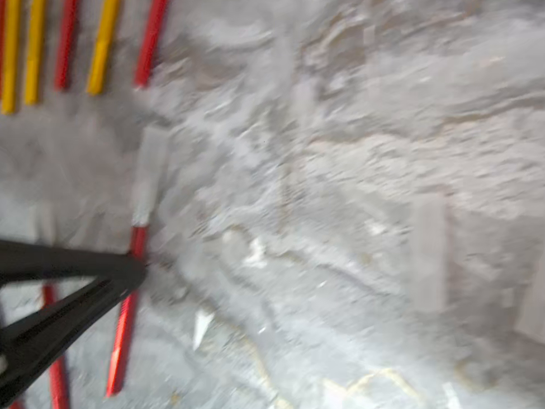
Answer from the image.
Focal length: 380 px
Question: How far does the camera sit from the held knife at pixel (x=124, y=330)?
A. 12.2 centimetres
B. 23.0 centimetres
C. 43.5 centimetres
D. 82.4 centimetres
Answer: B. 23.0 centimetres

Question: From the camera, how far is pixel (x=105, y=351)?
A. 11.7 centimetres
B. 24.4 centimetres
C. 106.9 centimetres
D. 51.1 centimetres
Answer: B. 24.4 centimetres

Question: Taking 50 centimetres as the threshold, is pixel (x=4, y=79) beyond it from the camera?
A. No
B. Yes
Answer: A. No

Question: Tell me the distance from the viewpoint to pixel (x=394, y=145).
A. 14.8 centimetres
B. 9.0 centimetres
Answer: A. 14.8 centimetres

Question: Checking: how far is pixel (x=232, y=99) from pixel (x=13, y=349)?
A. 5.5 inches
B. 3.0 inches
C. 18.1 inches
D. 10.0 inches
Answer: A. 5.5 inches

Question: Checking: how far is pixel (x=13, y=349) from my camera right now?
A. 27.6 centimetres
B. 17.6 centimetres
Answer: B. 17.6 centimetres

